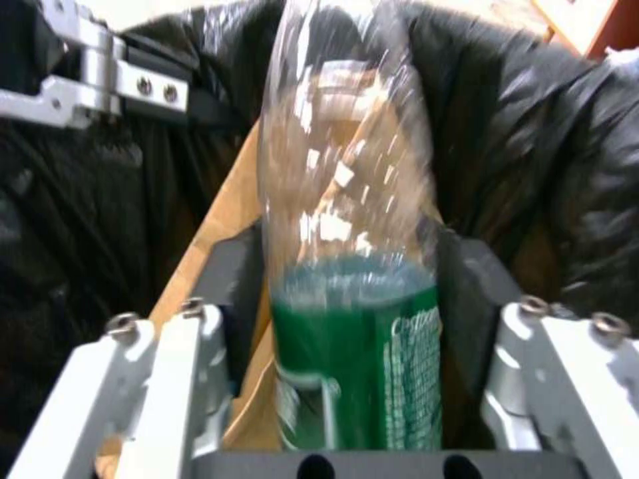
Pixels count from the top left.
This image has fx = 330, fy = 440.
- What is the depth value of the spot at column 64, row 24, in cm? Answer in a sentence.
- The estimated depth of the spot at column 64, row 24 from the camera is 12.5 centimeters.
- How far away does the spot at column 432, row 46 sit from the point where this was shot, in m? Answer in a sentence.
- The spot at column 432, row 46 appears at a camera distance of 0.135 meters.
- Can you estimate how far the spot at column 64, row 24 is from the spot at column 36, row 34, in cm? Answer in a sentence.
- Taking depth into account, the spot at column 36, row 34 and the spot at column 64, row 24 are 1.0 centimeters apart.
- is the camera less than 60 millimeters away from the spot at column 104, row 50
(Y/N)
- N
